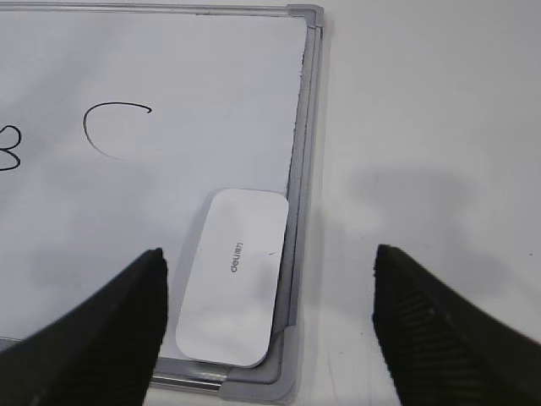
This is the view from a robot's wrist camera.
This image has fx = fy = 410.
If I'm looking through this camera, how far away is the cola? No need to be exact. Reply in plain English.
I can't tell, because I don't see any cola.
